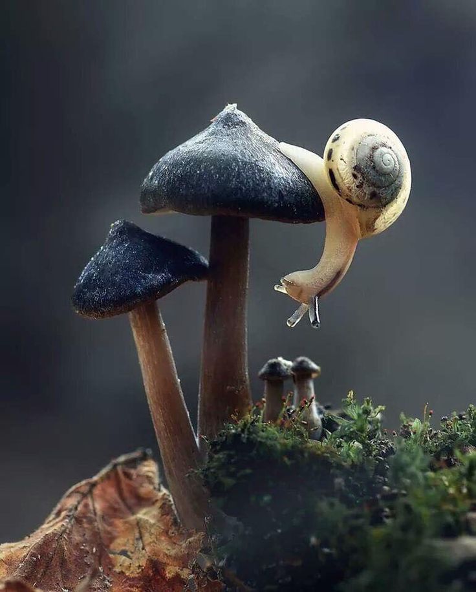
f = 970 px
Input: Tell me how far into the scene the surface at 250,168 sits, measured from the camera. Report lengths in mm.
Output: 101mm.
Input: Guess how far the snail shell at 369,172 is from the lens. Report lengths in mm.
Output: 102mm.
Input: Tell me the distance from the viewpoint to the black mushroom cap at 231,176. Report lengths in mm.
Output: 100mm.
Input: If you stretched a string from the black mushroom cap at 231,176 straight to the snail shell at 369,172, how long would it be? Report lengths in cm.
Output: 1.5cm.
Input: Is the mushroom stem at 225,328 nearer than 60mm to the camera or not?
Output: Nope.
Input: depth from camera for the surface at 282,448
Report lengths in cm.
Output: 8.6cm.
